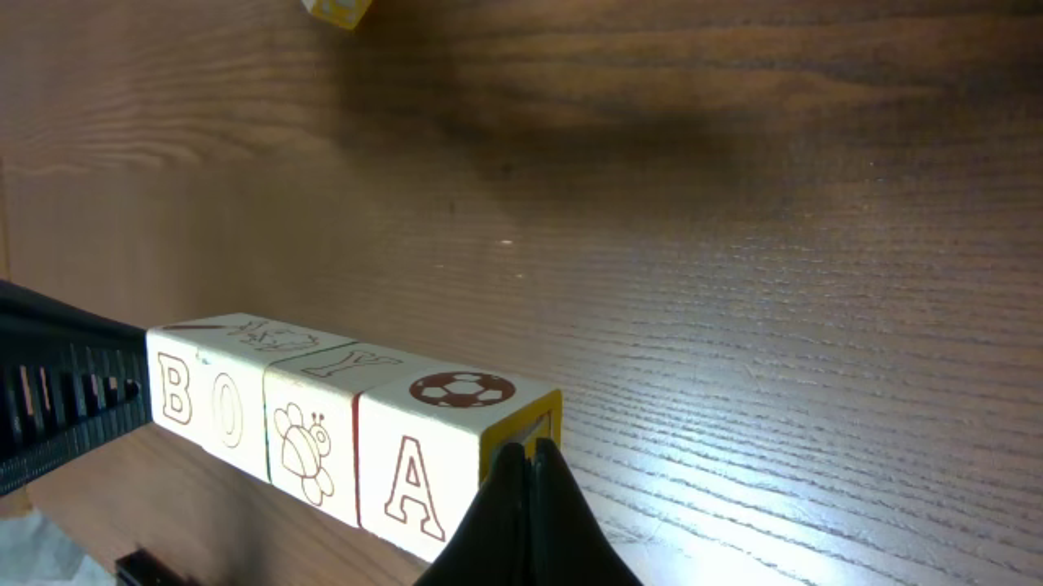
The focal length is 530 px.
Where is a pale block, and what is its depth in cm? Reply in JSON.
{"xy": [212, 355], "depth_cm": 13.4}
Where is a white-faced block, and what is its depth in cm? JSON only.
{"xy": [440, 417], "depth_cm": 9.8}
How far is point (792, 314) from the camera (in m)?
0.19
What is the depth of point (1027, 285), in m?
0.15
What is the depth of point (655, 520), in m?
0.22
